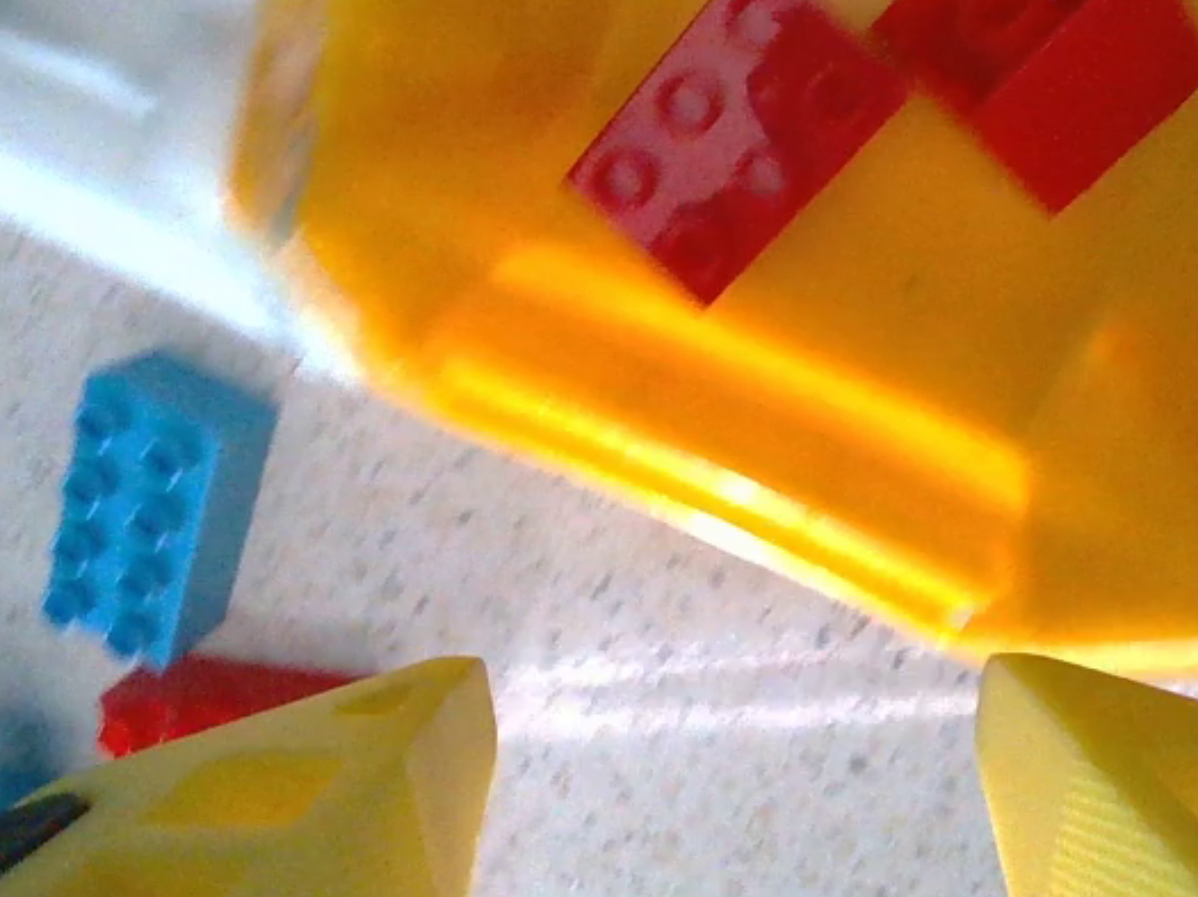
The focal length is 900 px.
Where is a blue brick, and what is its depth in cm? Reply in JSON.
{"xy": [151, 496], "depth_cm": 18.3}
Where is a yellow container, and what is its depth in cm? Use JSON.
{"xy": [738, 425], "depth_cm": 14.3}
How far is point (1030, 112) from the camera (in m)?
0.125
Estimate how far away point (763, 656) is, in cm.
19.1
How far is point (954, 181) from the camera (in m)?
0.153
